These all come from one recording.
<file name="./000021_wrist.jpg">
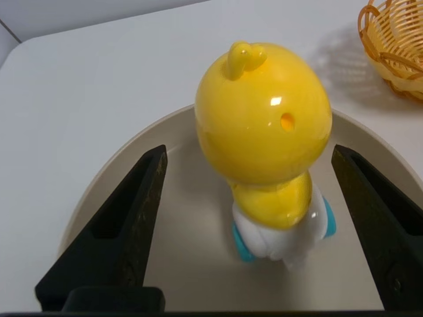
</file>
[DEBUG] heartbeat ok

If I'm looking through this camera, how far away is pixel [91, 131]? ~27.4 centimeters
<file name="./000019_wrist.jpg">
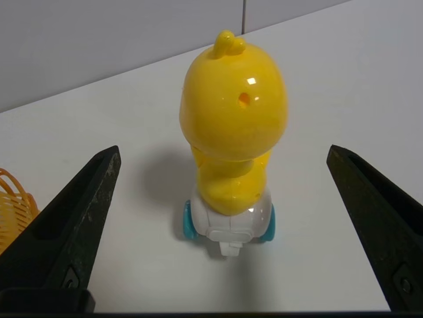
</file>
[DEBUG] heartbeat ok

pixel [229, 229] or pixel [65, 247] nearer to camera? pixel [65, 247]
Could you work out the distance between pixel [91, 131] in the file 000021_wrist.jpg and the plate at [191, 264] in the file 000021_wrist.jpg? ~16.4 centimeters
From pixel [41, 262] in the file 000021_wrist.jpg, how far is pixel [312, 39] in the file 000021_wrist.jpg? ~30.3 centimeters
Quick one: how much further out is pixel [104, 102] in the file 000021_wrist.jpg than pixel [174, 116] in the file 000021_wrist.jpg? ~7.8 centimeters
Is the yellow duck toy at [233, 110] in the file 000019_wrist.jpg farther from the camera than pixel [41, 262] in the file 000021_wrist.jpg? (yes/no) no
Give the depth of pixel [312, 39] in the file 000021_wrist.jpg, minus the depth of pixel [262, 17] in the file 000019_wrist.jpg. -8.7 centimeters
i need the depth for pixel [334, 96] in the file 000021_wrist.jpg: ~23.2 centimeters
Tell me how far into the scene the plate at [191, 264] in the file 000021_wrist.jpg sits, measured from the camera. ~18.3 centimeters
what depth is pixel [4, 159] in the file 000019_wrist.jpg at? ~24.1 centimeters
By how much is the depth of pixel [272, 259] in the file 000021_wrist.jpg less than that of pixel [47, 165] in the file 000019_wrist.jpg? 6.7 centimeters
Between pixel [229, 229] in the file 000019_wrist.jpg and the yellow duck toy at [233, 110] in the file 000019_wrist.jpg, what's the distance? ~8.1 centimeters
